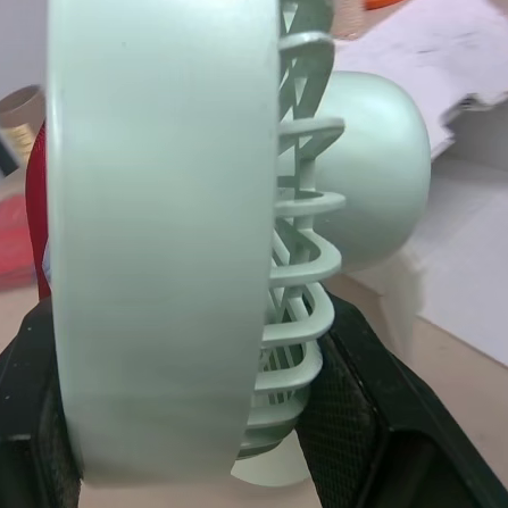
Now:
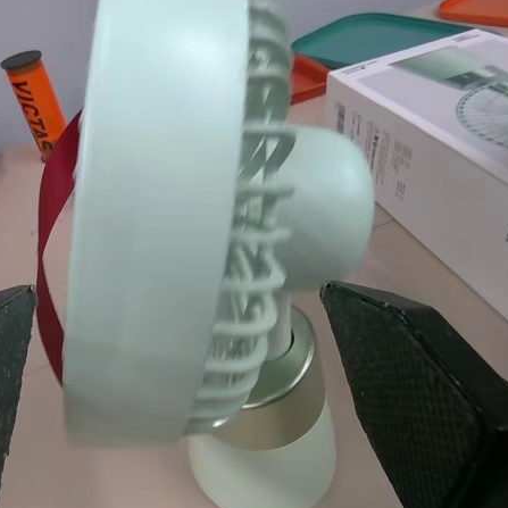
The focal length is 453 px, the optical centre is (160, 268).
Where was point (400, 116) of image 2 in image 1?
hidden
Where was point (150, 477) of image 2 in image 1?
out of view
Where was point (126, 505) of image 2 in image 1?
out of view
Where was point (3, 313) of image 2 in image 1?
on the gripper
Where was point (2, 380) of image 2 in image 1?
on the gripper
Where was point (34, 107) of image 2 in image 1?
out of view
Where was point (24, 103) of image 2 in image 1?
out of view
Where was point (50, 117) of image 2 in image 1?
out of view
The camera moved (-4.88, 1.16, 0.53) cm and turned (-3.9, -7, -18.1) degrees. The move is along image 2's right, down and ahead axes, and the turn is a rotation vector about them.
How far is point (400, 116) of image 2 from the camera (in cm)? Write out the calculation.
Same point in image 1: hidden, so can't triangulate
Depth ≈ 32.2 cm
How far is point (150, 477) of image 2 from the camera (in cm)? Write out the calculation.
Same point in image 1: out of view, so can't triangulate
Depth ≈ 25.4 cm
